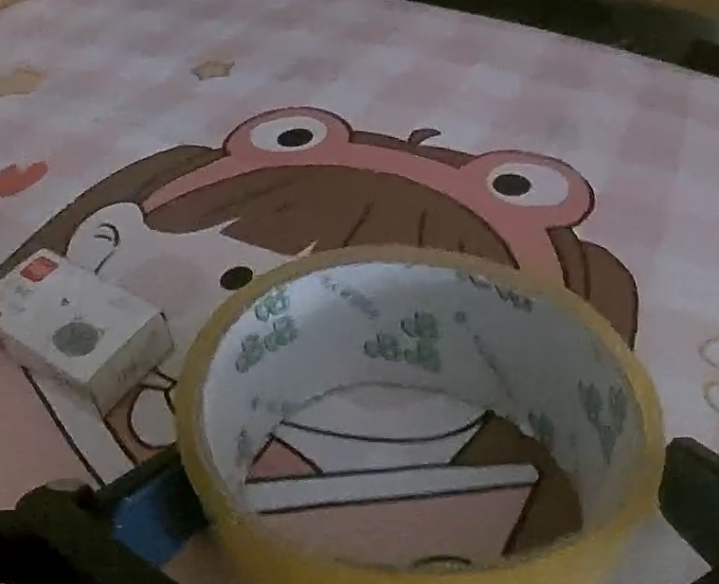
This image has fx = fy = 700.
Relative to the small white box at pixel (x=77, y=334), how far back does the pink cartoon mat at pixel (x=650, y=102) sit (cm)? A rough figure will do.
By about 12 cm.
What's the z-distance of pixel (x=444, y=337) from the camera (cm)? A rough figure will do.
I'd say 15 cm.
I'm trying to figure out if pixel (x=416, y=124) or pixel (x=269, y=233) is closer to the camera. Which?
Pixel (x=269, y=233), it seems.
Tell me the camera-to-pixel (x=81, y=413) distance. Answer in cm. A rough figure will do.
Looks like 18 cm.
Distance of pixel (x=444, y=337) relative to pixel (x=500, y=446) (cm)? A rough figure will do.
I'd say 3 cm.
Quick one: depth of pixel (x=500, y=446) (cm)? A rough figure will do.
16 cm, roughly.
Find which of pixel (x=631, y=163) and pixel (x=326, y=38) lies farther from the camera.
pixel (x=326, y=38)
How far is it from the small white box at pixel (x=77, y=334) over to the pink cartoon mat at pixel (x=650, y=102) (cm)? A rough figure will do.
approx 26 cm
